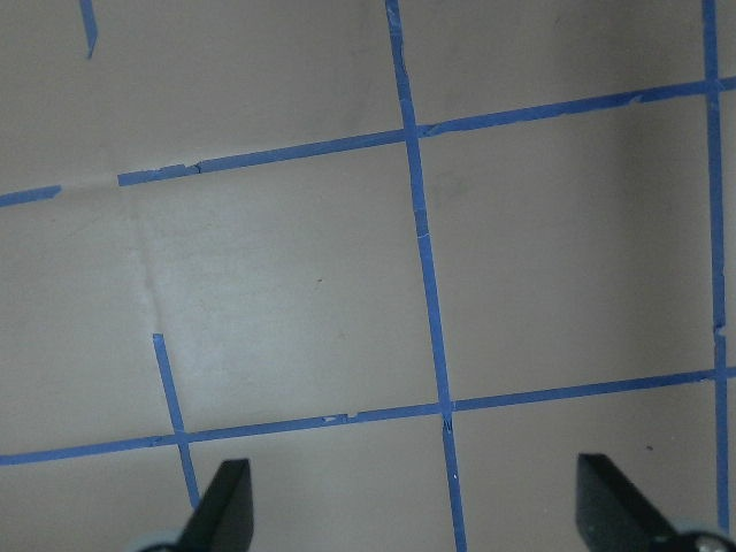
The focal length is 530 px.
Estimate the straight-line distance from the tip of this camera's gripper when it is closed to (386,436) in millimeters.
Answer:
339

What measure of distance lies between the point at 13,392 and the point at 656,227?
591mm

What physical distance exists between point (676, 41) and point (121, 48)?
44.0 cm

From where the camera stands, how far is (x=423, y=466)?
0.492 meters

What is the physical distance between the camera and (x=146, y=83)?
437mm

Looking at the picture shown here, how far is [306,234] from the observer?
455 millimetres

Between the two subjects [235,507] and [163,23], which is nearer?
[235,507]

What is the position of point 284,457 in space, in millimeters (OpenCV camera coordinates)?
(-80, 168, 497)

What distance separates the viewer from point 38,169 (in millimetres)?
455

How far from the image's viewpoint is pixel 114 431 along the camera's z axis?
1.639ft

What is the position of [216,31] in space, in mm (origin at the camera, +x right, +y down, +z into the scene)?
(-123, -195, 427)

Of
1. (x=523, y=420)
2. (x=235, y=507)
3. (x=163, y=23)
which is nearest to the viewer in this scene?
(x=235, y=507)

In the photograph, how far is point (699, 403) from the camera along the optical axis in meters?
0.468

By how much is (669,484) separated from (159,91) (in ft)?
1.848

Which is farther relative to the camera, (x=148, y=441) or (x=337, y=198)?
(x=148, y=441)

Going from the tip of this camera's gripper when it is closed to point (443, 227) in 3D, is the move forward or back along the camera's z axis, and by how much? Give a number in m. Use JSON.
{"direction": "forward", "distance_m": 0.289}

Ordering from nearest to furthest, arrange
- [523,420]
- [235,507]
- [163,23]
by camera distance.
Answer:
[235,507]
[163,23]
[523,420]

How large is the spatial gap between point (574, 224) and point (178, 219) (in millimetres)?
333

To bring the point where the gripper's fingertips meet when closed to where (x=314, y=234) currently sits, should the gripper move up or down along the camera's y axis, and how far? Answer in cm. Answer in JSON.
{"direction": "up", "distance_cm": 9.3}

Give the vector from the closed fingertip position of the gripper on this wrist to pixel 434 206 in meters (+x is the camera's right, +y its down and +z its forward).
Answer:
(0.041, -0.116, 0.286)

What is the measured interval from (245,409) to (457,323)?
8.17 inches

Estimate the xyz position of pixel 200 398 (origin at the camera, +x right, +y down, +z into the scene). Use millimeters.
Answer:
(-155, 112, 489)

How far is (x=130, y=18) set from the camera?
1.404 feet

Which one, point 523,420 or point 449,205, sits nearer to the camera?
point 449,205

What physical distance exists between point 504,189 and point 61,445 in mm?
470

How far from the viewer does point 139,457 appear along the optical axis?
50.4cm

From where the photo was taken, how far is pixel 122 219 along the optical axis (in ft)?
1.509
